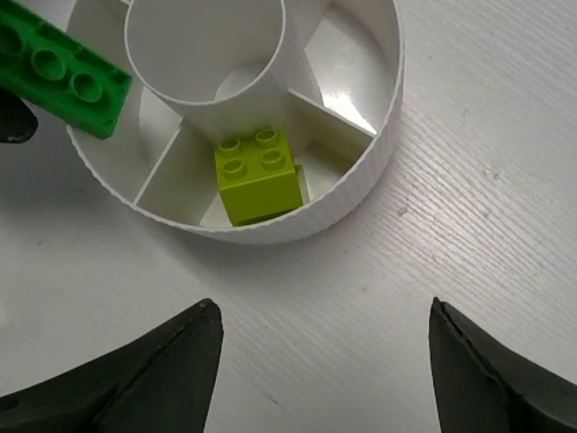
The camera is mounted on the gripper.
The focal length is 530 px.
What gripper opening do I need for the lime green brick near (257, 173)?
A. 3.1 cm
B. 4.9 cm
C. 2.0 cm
A
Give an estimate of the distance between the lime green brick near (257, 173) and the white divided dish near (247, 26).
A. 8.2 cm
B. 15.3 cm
A
